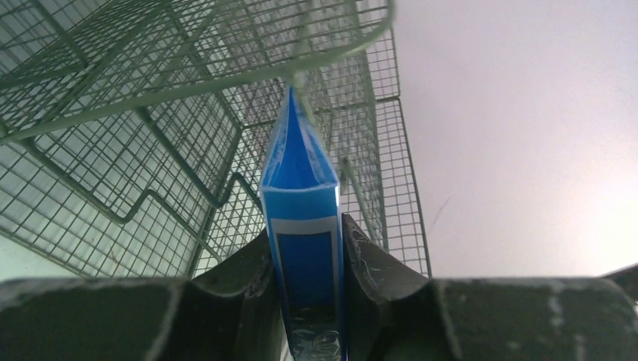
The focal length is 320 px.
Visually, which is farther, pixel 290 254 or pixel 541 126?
pixel 541 126

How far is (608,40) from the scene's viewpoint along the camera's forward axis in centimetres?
44.4

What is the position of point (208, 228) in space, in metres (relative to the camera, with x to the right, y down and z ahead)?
(-0.135, 0.056, 0.387)

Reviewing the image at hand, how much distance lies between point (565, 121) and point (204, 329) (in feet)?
1.968

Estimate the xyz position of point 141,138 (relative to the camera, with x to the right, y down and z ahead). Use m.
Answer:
(-0.171, -0.041, 0.307)

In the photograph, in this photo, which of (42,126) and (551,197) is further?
(551,197)

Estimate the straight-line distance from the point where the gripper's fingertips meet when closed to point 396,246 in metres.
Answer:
0.505

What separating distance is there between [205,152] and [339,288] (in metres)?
0.348

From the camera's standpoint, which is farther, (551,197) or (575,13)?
(551,197)

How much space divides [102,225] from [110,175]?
4.2cm

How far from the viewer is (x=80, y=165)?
0.810 feet

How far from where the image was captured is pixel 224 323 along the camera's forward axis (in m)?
0.047

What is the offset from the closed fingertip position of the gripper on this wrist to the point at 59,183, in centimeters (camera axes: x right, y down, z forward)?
(-18.6, -1.6, 8.0)

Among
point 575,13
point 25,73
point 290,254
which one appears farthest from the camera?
point 575,13

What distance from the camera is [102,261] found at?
9.99 inches

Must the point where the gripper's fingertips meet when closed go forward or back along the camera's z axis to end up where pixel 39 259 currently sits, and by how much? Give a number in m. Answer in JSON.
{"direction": "forward", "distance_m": 0.063}

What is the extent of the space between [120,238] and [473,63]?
20.14 inches

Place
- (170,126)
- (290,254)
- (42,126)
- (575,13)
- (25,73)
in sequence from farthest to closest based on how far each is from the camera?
1. (575,13)
2. (170,126)
3. (25,73)
4. (42,126)
5. (290,254)

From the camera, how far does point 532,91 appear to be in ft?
1.589

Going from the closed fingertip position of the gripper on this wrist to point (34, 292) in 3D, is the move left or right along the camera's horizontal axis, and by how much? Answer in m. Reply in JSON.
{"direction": "left", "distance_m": 0.028}

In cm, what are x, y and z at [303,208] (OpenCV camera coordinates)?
(-0.4, 0.7, 8.0)

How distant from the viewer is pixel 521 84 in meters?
0.485

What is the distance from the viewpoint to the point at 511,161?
1.722ft

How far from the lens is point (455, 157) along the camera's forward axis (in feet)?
1.781

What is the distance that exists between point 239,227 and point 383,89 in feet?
1.031

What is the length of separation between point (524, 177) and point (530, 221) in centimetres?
8.2

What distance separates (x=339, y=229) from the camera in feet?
0.275
